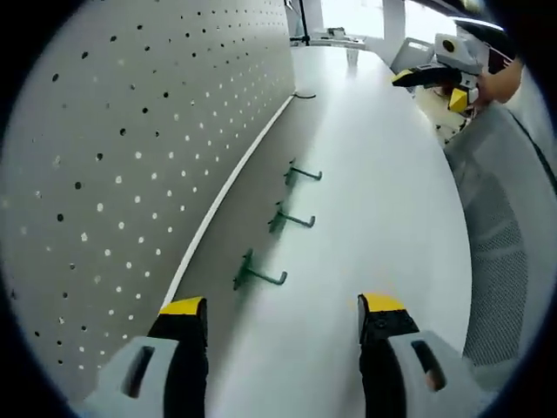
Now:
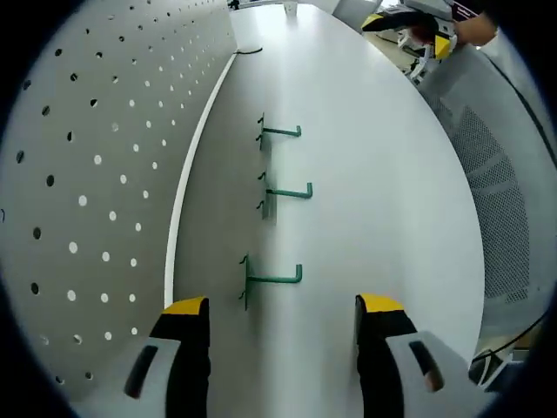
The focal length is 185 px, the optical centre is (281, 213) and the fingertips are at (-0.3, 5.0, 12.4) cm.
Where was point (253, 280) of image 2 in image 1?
[248, 272]
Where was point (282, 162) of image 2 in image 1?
[299, 197]
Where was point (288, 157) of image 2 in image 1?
[305, 194]
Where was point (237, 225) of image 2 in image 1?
[250, 231]
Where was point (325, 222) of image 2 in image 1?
[317, 248]
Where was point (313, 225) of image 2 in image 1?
[306, 248]
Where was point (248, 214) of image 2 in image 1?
[260, 225]
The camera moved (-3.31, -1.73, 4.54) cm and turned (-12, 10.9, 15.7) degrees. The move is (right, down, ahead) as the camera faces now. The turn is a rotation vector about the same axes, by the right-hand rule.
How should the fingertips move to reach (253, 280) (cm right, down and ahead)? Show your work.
Match in image 1: (248, 272)
Lens distortion: small
Corrected for the turn = (248, 272) rotated by (12, -10.9, -15.7) degrees = (225, 245)
Parallax in y = 245 − 280 = -35 px
Pixels from centre = 245 − 213 = 32 px
Depth = (focal length × move down − pixels from centre × move ahead) / parallax = (185 × (-1.73) − 32 × 4.54) / (-35) = (-320.05 − 145.28) / (-35) = -465.33 / (-35) = 13.3 cm
Right of the camera ≈ -2.1 cm
Down from the camera ≈ 5.1 cm
From the fingertips = (right, down, depth) − fingertips = (-2.1, 5.1, 13.3) − (-0.3, 5.0, 12.4) = (-1.8, 0.1, 0.9) cm
Between the fingers? maybe
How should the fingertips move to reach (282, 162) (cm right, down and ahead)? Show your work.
Match in image 1: (299, 197)
Lens distortion: small
Corrected for the turn = (299, 197) rotated by (12, -10.9, -15.7) degrees = (253, 157)
Parallax in x = 253 − 282 = -29 px
Pixels from centre = 253 − 281 = -28 px
Depth = (focal length × move right − pixels from centre × move ahead) / parallax = (185 × (-3.31) − (-28) × 4.54) / (-29) = (-612.35 − (-127.12)) / (-29) = -485.23 / (-29) = 16.7 cm
Right of the camera = (x − centre x) × depth / focal length = (282 − 281) × 16.7 / 185 = 0.1 cm
Down from the camera = (y − centre y) × depth / focal length = (162 − 213) × 16.7 / 185 = -4.6 cm
From the fingertips = (right, down, depth) − fingertips = (0.1, -4.6, 16.7) − (-0.3, 5.0, 12.4) = (0.4, -9.6, 4.3) cm
Between the fingers? no
